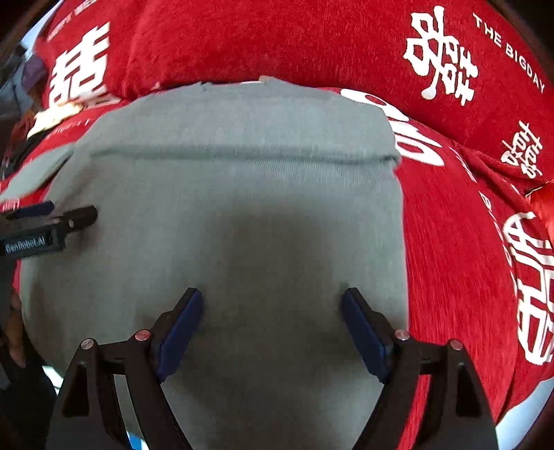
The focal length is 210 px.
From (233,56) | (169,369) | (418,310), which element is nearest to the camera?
(169,369)

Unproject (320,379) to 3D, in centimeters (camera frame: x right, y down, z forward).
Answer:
(2.6, 7.7, 9.4)

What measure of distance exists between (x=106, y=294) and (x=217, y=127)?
17.0 centimetres

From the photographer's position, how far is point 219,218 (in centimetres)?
14.1

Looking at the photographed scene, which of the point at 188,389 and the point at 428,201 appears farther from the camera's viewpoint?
the point at 428,201

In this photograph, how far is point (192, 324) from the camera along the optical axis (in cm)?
9.4

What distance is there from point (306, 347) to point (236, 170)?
0.13 meters

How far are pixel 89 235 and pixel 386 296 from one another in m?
0.23

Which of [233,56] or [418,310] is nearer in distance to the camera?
[418,310]

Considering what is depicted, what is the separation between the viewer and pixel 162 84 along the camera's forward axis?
0.32 m

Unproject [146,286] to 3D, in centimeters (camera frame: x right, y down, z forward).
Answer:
(-8.3, 3.4, 12.1)

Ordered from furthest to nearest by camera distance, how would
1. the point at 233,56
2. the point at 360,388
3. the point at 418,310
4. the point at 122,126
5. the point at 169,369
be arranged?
the point at 233,56, the point at 122,126, the point at 418,310, the point at 360,388, the point at 169,369

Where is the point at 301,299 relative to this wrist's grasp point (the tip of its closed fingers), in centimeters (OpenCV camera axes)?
(1.5, 0.0, -1.5)

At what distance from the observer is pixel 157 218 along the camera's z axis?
0.470 ft

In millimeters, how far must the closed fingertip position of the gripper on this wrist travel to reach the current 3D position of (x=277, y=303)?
15

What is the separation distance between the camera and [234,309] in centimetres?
11.3

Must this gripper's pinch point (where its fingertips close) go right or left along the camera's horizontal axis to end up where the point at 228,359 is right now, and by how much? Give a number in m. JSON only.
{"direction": "left", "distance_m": 0.025}

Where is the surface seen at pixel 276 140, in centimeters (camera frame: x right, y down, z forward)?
(0.4, -7.7, 16.3)

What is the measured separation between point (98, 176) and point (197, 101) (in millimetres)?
162

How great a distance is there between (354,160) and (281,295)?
12.3 centimetres

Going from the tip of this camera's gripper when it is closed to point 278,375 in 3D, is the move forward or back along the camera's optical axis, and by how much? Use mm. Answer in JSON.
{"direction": "back", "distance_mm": 33}

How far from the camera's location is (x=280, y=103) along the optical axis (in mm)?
218

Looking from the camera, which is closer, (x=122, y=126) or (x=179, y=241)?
(x=179, y=241)

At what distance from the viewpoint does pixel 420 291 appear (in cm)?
11.7

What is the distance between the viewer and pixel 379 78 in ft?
0.81

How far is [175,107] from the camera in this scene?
0.746ft

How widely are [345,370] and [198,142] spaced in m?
0.20
